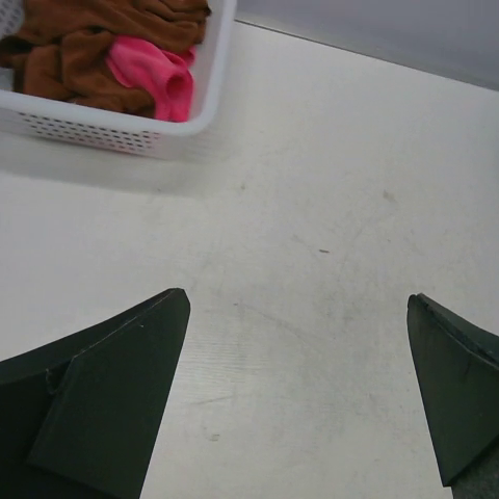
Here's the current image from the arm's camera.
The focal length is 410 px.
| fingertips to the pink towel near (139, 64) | 42 cm |
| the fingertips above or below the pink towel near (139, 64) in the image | below |
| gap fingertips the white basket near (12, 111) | 39 cm |
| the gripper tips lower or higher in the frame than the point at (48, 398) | higher |
